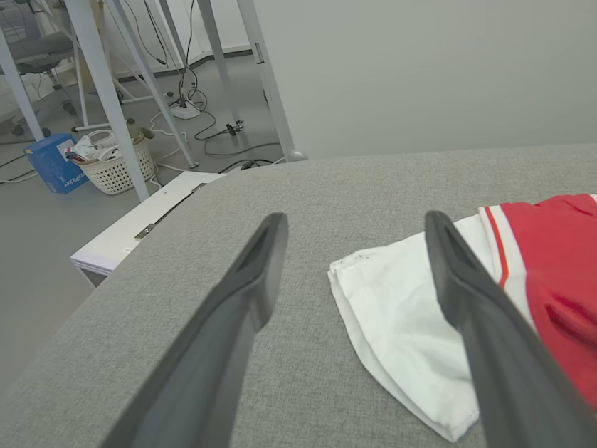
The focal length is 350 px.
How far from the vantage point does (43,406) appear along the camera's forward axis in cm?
24.2

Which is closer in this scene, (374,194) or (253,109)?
(374,194)

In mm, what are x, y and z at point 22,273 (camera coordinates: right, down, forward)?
(-782, 138, 1070)

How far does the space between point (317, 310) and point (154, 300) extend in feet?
0.454

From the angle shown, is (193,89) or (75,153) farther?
(193,89)

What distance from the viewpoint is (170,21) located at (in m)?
2.116

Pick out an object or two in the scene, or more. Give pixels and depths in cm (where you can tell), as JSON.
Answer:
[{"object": "white basket", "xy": [115, 168]}, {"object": "blue box", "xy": [53, 162], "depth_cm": 136.5}]

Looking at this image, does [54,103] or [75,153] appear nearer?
[75,153]

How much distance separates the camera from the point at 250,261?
3.46 inches

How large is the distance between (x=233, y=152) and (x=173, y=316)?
1190 mm

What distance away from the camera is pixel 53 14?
1.946 meters

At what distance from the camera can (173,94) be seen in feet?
7.359

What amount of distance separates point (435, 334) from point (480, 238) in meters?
0.080

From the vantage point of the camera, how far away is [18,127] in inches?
91.32

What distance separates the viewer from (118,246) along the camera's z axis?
720 millimetres

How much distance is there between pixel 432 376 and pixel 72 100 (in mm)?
2695

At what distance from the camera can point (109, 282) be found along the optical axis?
1.116 feet

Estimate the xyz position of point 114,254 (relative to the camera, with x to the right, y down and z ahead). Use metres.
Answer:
(-0.345, 0.057, 0.704)
